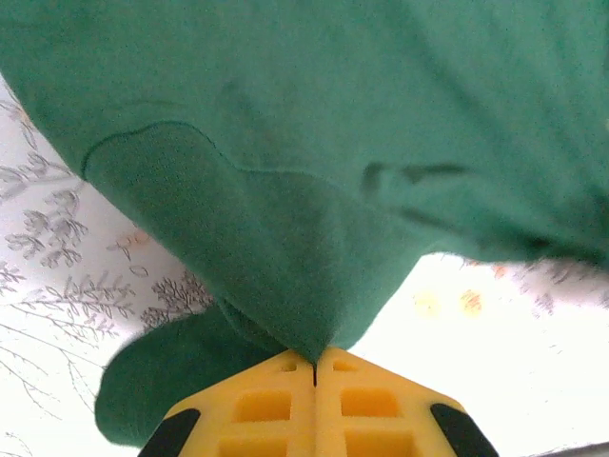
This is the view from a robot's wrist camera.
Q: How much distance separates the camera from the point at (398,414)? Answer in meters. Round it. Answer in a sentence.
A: The point at (398,414) lies at roughly 0.06 m from the camera.
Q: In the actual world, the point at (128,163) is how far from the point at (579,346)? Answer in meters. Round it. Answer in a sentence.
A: The straight-line distance between the point at (128,163) and the point at (579,346) is 0.36 m.
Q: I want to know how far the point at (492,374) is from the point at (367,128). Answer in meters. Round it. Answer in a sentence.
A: Measured in 3D, the distance from the point at (492,374) to the point at (367,128) is 0.20 m.
